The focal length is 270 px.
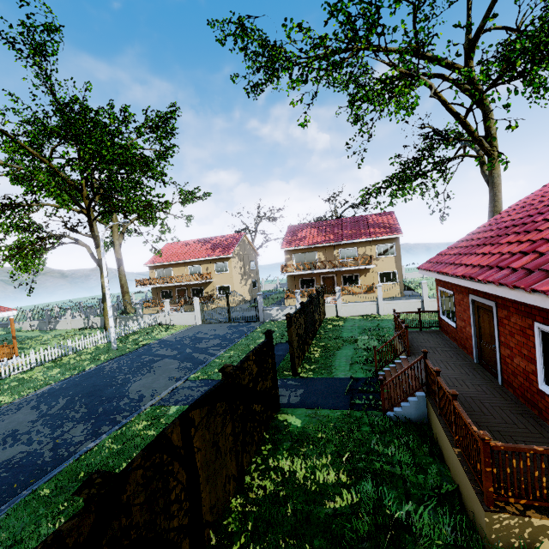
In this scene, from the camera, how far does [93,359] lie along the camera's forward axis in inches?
677

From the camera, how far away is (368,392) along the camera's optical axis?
919 cm

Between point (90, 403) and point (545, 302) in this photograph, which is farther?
point (90, 403)

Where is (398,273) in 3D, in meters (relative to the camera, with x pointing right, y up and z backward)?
(13.58, 0.14, -30.08)

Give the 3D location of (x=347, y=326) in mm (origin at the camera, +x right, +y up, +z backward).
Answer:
(4935, -3492, -18469)

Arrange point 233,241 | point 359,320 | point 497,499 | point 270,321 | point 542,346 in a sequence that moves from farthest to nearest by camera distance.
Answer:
point 233,241 > point 270,321 > point 359,320 > point 542,346 > point 497,499

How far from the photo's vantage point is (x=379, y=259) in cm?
3053

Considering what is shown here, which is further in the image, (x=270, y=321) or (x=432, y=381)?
(x=270, y=321)

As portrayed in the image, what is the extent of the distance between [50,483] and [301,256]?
114ft

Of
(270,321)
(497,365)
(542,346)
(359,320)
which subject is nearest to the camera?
(542,346)

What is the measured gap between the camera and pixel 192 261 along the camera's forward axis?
37.2 meters

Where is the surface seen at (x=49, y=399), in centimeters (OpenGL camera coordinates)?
(-985, -546, -1201)

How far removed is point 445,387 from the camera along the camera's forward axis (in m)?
5.71

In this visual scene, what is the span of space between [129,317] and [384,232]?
93.8 feet

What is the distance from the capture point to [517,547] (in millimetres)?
3881

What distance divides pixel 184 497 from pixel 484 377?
8.27 meters

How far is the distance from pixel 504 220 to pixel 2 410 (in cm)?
2124

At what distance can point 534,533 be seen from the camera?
381 centimetres

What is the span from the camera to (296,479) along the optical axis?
5.80m

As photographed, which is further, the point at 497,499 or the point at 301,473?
the point at 301,473

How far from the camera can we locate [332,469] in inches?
238

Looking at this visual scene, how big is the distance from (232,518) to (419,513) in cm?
331

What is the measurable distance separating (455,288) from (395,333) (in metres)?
3.73
